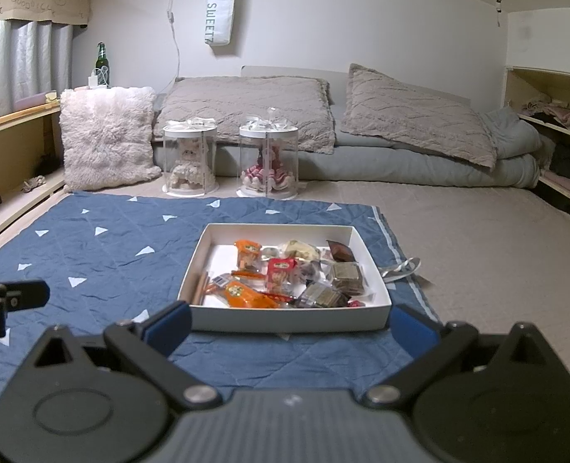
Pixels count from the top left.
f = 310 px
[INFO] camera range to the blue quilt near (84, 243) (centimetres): 62
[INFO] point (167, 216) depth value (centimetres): 78
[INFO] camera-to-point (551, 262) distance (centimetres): 65
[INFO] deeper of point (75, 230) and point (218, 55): point (218, 55)
